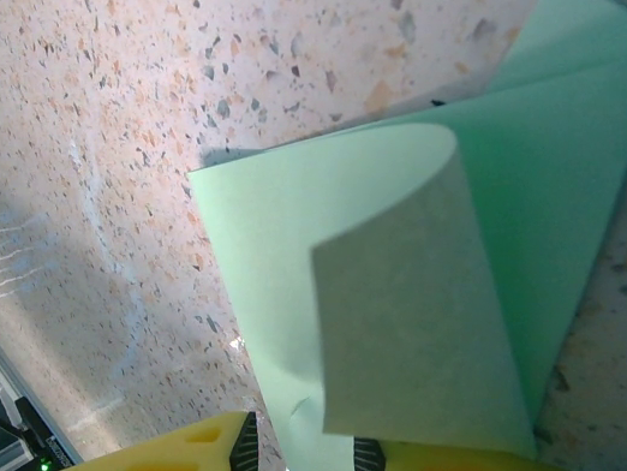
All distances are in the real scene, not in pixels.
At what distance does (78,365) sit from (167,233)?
0.562ft

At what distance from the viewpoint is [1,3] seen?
145 mm

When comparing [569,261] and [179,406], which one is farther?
[179,406]

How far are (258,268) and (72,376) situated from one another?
0.754 ft

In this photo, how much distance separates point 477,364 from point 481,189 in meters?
0.025

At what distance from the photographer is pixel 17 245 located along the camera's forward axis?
24.8 cm

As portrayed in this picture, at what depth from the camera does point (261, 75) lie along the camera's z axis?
7.9cm

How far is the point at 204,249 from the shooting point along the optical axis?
0.111m

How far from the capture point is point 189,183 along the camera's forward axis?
0.106 m

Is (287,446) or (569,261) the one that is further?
(287,446)

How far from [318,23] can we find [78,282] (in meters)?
0.168

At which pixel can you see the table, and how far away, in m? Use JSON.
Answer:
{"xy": [95, 111], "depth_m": 0.126}

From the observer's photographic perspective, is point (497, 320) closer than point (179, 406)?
Yes

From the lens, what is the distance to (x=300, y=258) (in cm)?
8.6

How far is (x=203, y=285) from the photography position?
0.388ft

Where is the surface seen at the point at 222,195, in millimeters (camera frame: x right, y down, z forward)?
(-19, -8, 97)

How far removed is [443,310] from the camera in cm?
6.4

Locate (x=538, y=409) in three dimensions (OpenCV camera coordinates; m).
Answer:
(0.031, 0.024, 0.064)
